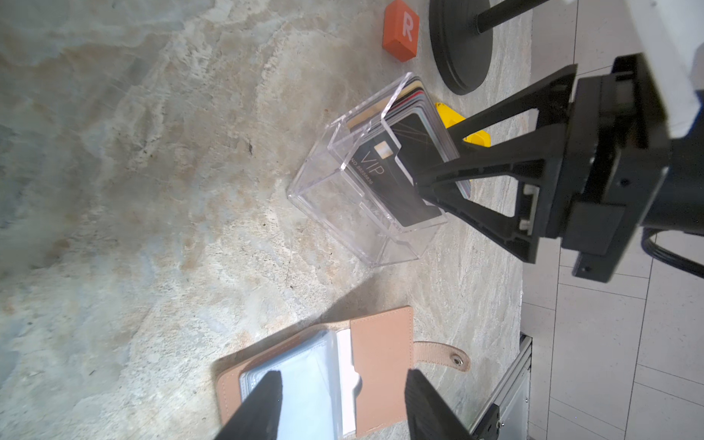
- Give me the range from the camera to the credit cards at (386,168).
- around 17.8 centimetres
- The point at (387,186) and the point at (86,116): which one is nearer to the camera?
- the point at (86,116)
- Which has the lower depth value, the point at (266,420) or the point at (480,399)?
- the point at (266,420)
